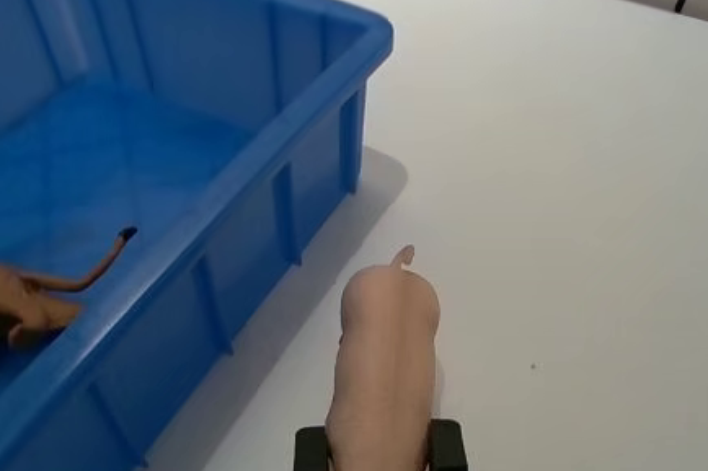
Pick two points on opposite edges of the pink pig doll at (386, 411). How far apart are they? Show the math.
True size: about 2.8 cm
Edge pixels: (329, 411), (433, 412)
Size in the image = sqrt((433 - 329)^2 + (412 - 411)^2) = 104 px
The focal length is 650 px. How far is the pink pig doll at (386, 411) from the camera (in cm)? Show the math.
Distance = focal length * true size / size in the image = 650 * 2.8 / 104 = 17.5 cm
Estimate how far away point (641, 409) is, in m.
0.221
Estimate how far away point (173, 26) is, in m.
0.279
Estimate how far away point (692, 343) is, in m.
0.239
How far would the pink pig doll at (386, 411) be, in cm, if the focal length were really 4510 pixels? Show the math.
Distance = focal length * true size / size in the image = 4510 * 2.8 / 104 = 121.4 cm
